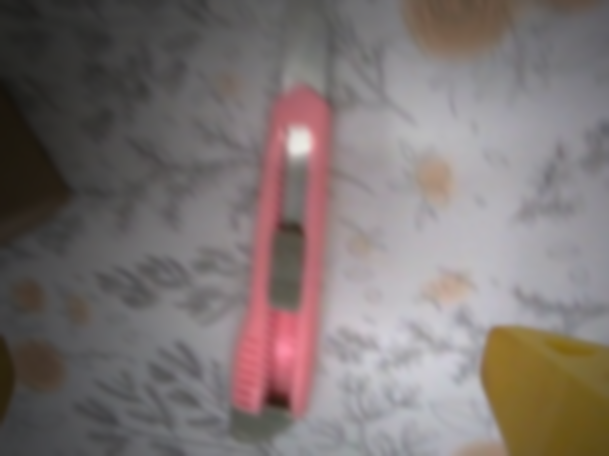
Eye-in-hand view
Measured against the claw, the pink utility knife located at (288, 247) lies right.
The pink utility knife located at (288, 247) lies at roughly 19.7 centimetres from the camera.
